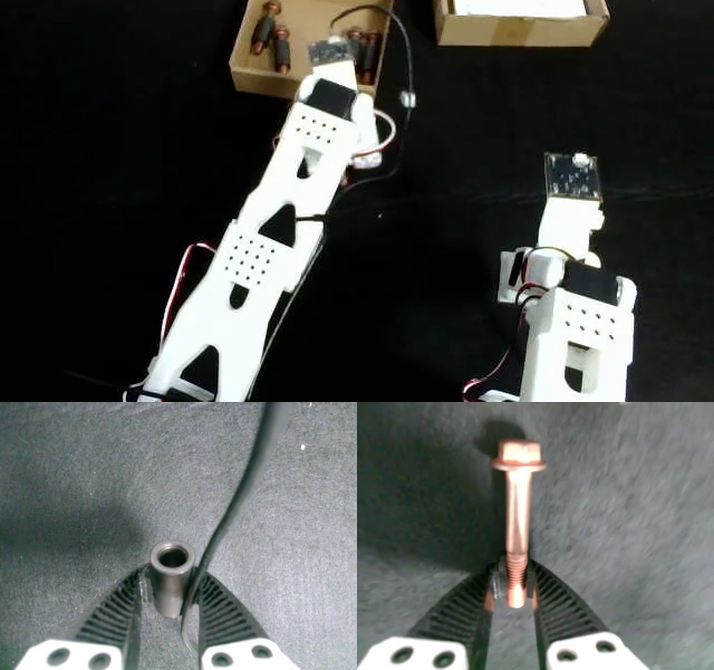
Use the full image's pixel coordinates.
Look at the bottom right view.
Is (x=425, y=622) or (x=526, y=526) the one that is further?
(x=526, y=526)

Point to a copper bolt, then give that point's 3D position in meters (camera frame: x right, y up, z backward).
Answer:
[517,513], at (-0.008, 0.009, -0.104)

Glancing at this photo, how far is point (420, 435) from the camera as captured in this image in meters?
0.096

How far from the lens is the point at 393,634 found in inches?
5.11

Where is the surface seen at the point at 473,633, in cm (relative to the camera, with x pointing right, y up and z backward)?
(-2.1, -3.2, -8.4)

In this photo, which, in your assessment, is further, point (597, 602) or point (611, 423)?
point (597, 602)

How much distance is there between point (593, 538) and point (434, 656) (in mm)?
77

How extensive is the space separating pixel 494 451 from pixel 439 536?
0.144ft

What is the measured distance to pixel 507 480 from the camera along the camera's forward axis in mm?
99

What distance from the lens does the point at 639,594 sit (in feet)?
0.414

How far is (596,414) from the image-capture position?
9.6 centimetres

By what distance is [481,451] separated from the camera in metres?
0.099

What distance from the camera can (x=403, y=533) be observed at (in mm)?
110

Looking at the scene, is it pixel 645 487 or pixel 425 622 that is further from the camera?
pixel 645 487

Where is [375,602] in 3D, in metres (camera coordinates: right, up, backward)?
(-0.077, -0.032, -0.122)

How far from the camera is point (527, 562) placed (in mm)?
117

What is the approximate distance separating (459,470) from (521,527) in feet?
0.111

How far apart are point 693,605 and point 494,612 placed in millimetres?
102
